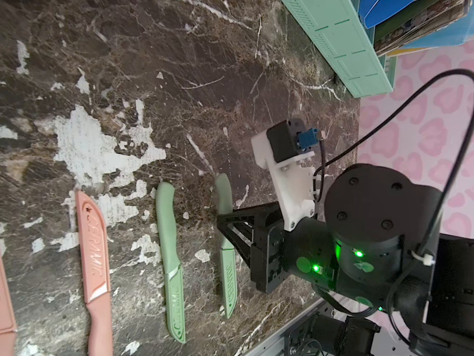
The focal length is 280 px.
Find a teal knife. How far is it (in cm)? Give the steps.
Location: (165, 195)
Opposite edges: (163, 181), (178, 341)
Size in the image = √((178 − 163)² + (341 − 181)²) = 161 px
Actual size ≈ 16.6 cm
Distance from the camera = focal length × actual size ÷ size in the image = 280 × 16.6 ÷ 161 = 28.9 cm
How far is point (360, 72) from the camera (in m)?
0.56
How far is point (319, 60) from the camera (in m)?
0.52
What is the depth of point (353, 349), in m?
0.51
